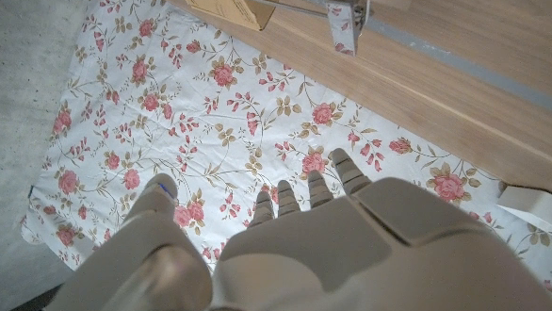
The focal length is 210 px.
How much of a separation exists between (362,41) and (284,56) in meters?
0.228

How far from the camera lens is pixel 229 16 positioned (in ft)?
0.855

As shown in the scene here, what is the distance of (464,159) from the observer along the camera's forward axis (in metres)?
0.468

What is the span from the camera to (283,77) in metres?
0.546

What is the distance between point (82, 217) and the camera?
0.657 meters

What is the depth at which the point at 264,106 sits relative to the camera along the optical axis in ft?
1.815

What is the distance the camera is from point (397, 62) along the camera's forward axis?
0.296 meters

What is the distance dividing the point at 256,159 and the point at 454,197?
1.475 ft

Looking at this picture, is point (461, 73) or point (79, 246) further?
point (79, 246)

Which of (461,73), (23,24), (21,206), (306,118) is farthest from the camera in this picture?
(21,206)

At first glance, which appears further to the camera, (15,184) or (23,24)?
(15,184)

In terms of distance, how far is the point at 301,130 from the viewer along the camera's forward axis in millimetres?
534

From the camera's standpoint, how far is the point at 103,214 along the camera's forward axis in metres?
0.640

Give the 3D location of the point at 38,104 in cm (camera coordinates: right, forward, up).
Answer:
(-88.0, 72.3, 17.5)

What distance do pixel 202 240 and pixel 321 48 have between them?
520mm

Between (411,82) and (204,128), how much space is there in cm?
47.7

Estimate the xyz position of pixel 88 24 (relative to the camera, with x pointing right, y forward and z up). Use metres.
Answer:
(-0.622, 0.662, 0.396)

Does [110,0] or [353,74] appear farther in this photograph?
[110,0]

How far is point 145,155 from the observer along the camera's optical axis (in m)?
0.620

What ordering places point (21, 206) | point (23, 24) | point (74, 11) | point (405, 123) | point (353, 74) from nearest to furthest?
point (353, 74), point (405, 123), point (23, 24), point (74, 11), point (21, 206)

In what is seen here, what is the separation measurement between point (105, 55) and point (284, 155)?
667 mm

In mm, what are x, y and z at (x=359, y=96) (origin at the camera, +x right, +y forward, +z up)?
(178, 468, 116)

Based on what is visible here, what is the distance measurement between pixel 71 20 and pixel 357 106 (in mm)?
995
